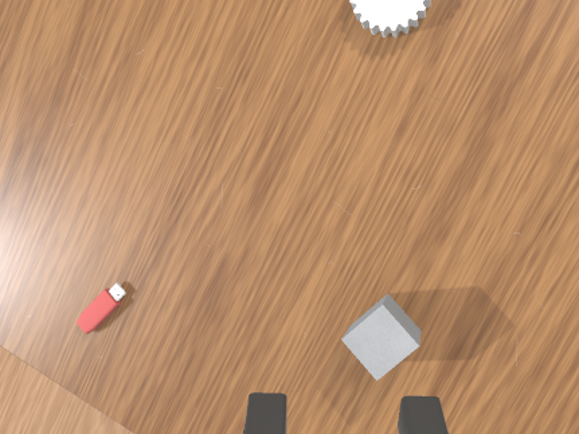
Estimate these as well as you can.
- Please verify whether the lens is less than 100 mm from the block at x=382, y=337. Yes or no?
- No
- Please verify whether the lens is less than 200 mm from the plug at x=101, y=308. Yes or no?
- No
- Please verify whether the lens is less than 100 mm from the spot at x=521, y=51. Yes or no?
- No
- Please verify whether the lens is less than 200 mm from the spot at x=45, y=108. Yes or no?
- No
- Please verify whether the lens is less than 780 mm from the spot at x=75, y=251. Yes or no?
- Yes
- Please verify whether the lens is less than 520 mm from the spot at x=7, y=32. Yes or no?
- Yes
